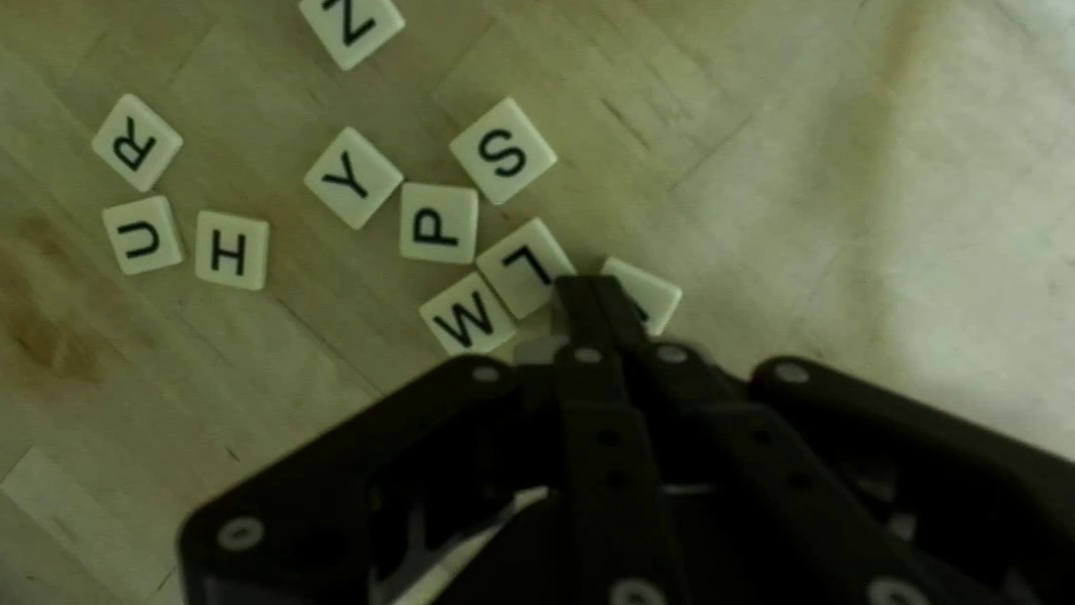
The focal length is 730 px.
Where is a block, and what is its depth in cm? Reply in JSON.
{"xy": [351, 14], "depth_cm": 16.7}
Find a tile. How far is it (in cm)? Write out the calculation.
Location: (501, 151)
Endpoints: (478, 120), (528, 184)
Size in pixels = sqrt((528 - 478)^2 + (184 - 120)^2) = 81 px
Physical size: about 1.9 cm
Distance = focal length * physical size / size in pixels = 730 * 1.9 / 81 = 17.1 cm
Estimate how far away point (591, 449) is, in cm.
9.4
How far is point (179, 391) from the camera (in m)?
0.209
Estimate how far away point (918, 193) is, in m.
0.156
